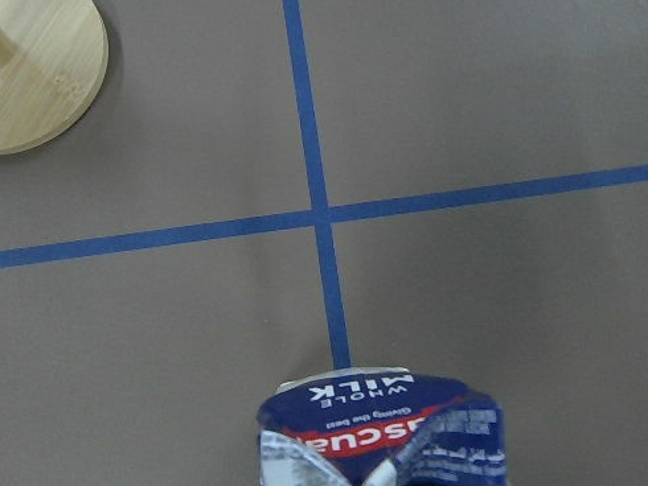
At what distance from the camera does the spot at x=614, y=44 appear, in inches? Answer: The camera is 15.0 inches from the spot at x=614, y=44.
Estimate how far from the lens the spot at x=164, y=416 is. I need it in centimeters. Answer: I'd estimate 34.0 centimeters.
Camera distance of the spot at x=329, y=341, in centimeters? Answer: Looks like 34.8 centimeters.
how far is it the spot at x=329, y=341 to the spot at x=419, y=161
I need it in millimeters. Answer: They're about 119 millimeters apart.
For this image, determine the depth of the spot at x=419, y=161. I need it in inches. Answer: I'd estimate 14.4 inches.
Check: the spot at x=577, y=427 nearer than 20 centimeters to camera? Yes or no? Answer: no
